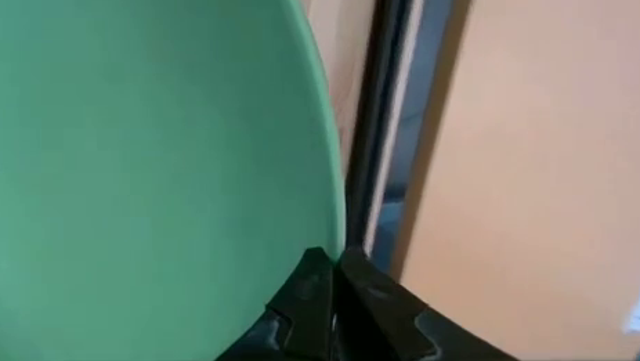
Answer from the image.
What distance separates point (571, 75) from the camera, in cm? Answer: 49.1 cm
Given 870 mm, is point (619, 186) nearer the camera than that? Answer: yes
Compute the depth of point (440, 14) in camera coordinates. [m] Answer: 0.392 m
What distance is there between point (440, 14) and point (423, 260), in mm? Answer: 261 mm
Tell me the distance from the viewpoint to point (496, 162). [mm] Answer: 498 mm
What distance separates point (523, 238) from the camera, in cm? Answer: 58.8 cm
